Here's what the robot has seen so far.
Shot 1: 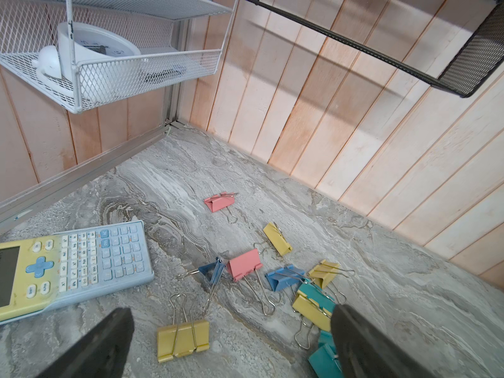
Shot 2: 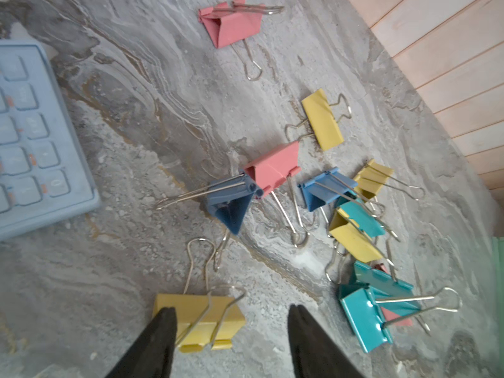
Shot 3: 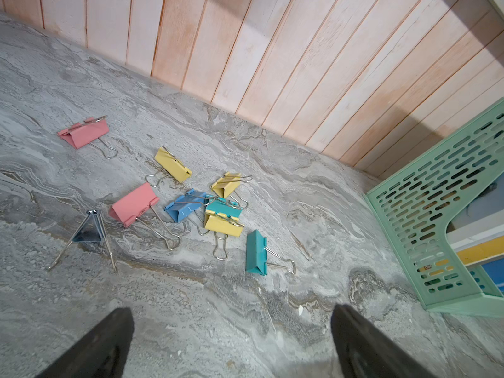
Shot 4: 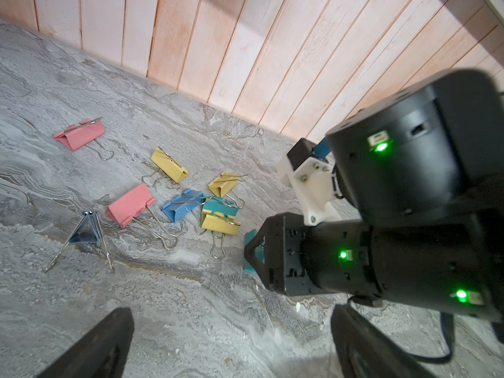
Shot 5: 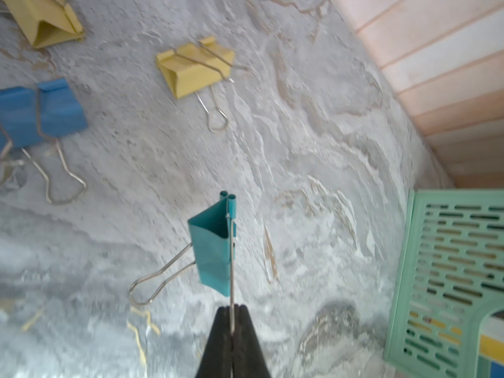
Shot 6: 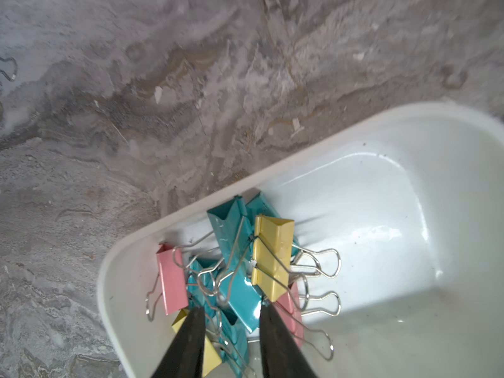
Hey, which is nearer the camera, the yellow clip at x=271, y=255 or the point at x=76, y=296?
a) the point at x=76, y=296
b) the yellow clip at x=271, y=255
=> b
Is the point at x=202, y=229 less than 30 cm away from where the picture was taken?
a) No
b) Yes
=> b
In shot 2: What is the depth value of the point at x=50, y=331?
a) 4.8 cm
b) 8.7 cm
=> b
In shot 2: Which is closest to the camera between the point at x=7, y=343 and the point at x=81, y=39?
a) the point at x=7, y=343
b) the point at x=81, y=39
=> a
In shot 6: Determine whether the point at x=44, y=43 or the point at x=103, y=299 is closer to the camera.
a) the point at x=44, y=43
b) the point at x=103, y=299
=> b
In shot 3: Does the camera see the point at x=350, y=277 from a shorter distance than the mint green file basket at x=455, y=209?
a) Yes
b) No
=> a
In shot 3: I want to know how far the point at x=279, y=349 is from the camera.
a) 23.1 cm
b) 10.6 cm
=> a
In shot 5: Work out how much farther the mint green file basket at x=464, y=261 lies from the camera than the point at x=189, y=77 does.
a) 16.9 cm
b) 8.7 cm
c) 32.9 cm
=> a
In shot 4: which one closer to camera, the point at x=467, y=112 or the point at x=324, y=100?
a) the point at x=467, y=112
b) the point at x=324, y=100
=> a
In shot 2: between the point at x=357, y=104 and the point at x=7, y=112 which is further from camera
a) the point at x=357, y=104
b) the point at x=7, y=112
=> a
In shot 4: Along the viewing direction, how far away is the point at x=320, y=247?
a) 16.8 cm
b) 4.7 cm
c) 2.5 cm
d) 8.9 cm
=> a
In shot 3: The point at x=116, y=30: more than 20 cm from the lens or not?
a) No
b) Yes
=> b
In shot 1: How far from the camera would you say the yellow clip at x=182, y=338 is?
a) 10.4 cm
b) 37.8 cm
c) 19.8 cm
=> c
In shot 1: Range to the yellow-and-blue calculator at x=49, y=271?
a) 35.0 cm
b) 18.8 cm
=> b
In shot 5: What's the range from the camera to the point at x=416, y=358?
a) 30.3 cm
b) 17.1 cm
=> a
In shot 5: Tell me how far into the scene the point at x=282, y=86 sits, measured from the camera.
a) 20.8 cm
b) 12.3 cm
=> a
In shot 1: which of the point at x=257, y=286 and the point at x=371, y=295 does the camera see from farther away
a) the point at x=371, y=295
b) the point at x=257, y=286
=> a
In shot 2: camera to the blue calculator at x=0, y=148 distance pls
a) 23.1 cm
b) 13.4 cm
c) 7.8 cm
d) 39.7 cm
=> c
